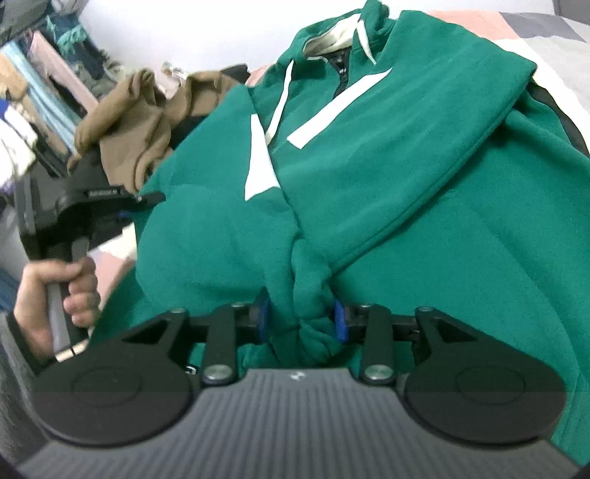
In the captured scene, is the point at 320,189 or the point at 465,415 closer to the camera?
the point at 465,415

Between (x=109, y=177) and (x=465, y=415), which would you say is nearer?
(x=465, y=415)

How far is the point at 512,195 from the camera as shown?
136mm

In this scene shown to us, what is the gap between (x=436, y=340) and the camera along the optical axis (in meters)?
0.066

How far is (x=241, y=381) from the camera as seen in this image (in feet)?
0.176

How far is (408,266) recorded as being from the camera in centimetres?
14.7

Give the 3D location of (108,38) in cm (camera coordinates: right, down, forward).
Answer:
(-149.6, -148.1, 135.0)

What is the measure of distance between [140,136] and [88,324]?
383mm

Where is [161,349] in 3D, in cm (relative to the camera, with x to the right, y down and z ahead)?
(-3.7, 3.3, 6.1)

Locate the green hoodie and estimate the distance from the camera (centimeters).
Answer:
(405, 184), 16.0 centimeters

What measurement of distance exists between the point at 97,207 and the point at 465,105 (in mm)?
332

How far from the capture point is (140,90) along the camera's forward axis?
457mm

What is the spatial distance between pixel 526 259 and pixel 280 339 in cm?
14.4

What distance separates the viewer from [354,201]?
171 mm

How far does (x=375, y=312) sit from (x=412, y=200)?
0.088 meters

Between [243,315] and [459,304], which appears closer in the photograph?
[243,315]

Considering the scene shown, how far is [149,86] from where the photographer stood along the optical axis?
1.597 feet

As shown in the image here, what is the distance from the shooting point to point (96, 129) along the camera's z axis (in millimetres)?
466
